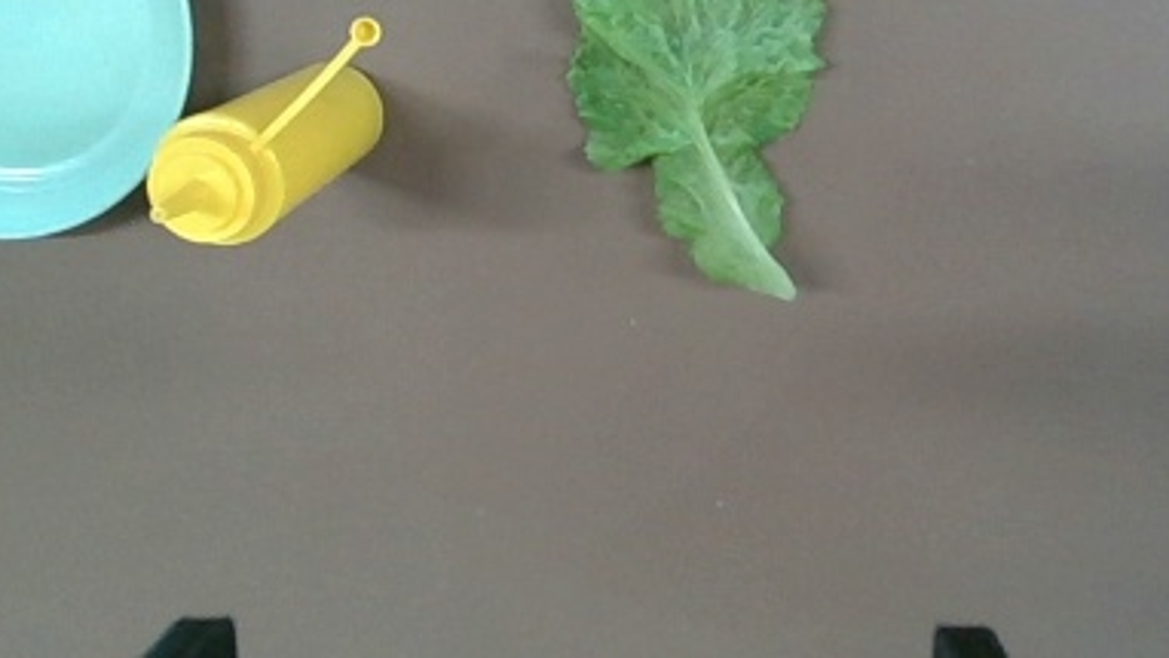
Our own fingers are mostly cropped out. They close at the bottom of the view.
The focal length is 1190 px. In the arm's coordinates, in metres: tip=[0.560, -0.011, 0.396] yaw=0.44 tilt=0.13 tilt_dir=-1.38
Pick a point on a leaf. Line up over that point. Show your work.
Leaf: at (699, 62)
Where the gripper would land: (667, 157)
Error right in the picture ≈ 0.015 m
Error up in the picture ≈ 0.042 m
Picture right, in the arm's axes = (cos(yaw), sin(yaw)) = (cos(0.44), sin(0.44)) = (0.905, 0.426)
Picture up, in the arm's axes = (-sin(yaw), cos(yaw)) = (-0.426, 0.905)
Move = error right × picture right + error up × picture up = 0.015 × (0.905, 0.426) + 0.042 × (-0.426, 0.905) = (-0.004, 0.044) m
New position = tip + move = (0.560, -0.011) + (-0.004, 0.044) = (0.556, 0.033) m
Distance to move = √((-0.004)² + 0.044²) = 0.044 m
Lined up already (within 0.02 m)? 0.044 ≥ 0.02, so no
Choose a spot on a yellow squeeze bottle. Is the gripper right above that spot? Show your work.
Yellow squeeze bottle: at (243, 163)
Where the gripper would land: (667, 157)
Error right in the picture ≈ -0.139 m
Error up in the picture ≈ 0.024 m
Picture right, in the arm's axes = (cos(yaw), sin(yaw)) = (cos(0.44), sin(0.44)) = (0.905, 0.426)
Picture up, in the arm's axes = (-sin(yaw), cos(yaw)) = (-0.426, 0.905)
Move = error right × picture right + error up × picture up = -0.139 × (0.905, 0.426) + 0.024 × (-0.426, 0.905) = (-0.136, -0.037) m
New position = tip + move = (0.560, -0.011) + (-0.136, -0.037) = (0.424, -0.048) m
Distance to move = √((-0.136)² + (-0.037)²) = 0.141 m
Lined up (within 0.02 m)? 0.141 ≥ 0.02, so no
